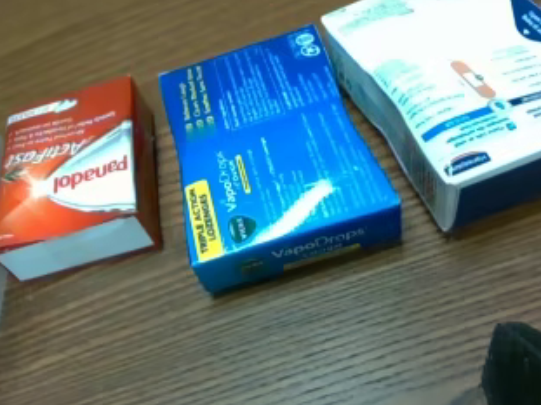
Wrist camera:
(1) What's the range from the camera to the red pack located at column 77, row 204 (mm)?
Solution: 246 mm
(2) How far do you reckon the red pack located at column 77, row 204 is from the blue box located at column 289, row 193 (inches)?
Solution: 3.7 in
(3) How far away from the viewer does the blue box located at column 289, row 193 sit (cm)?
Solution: 21.8 cm
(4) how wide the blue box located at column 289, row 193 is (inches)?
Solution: 2.9 in
